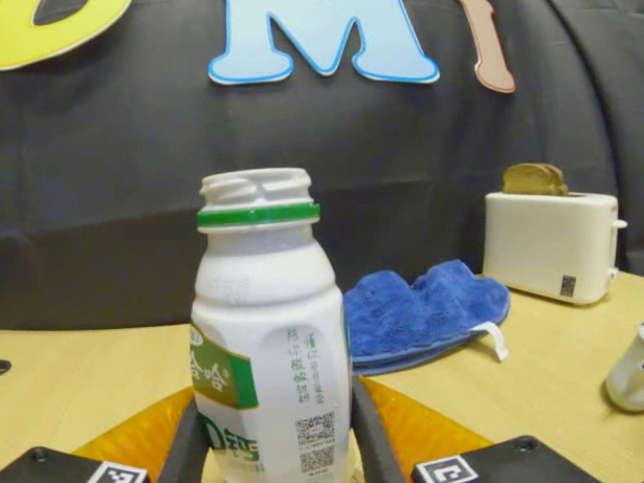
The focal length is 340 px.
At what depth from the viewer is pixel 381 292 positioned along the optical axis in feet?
1.265

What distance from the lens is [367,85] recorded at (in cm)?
42.0

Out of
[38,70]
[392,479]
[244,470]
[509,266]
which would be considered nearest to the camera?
[392,479]

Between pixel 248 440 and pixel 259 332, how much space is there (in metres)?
0.046

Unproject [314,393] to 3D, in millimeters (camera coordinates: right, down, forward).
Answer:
(-1, 53, 93)

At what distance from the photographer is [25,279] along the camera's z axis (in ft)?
1.058

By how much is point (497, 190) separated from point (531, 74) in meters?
0.369

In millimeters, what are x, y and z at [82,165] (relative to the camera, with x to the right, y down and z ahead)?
(-293, -108, 326)

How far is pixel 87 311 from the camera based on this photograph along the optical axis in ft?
1.194

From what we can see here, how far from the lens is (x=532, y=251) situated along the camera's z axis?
42.0 cm

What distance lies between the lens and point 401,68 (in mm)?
429

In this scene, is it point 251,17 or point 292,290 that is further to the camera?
point 251,17

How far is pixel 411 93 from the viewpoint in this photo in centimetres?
44.3

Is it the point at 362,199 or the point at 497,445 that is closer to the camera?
the point at 497,445

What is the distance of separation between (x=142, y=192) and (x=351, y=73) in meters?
0.331

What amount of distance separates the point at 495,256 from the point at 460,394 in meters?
0.322

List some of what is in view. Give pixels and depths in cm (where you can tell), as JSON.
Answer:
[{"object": "blue cloth", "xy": [426, 310], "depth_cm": 35.5}, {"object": "teapot", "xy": [643, 365]}, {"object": "white toaster", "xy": [552, 245], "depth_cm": 38.6}, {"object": "bottle", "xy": [267, 348], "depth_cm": 8.6}]

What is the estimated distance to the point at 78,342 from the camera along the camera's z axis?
0.340 meters
